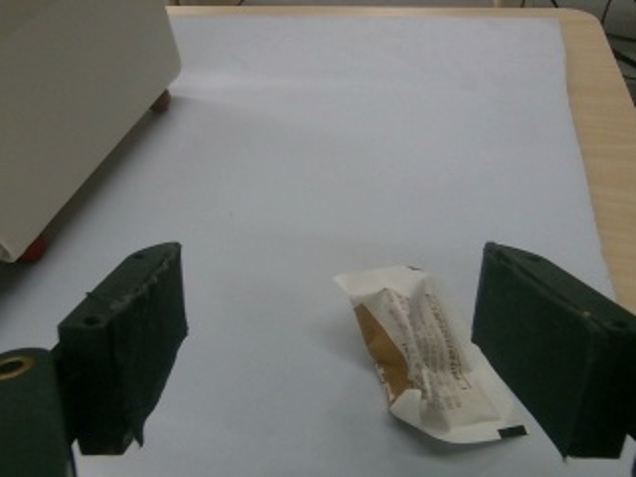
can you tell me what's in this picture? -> a small white and brown packet lies on a white-covered wooden table between two dark gripper fingers, with part of a cream box-like object at the upper left.
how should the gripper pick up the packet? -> gently, without squeezing too hard
Is the cream metal box @ (18, 110) located more distant from the camera compared to the white table @ (366, 150)? Yes or no? -> No.
Need the farther of the point at (432, 78) and the white-and-brown sachet @ (424, 352) from the camera. -> point at (432, 78)
how far is it the white table @ (366, 150) to the point at (16, 297)
Answer in inches. Just the number. -> 7.1
Are the camera and the point at (571, 72) more than 20 inches apart? Yes or no? -> No.
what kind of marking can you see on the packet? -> it has lines of small dark printed text on it.
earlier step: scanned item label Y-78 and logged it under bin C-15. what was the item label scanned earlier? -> the item label scanned earlier was Y-78.
